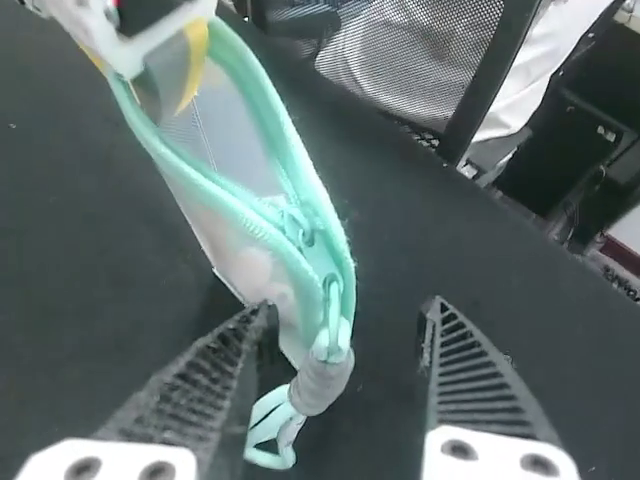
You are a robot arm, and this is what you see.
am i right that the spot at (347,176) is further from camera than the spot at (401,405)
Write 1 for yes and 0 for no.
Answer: 1
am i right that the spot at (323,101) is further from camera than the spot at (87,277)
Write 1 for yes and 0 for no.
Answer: 1
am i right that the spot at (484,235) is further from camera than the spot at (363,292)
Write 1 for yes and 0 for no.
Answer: 1
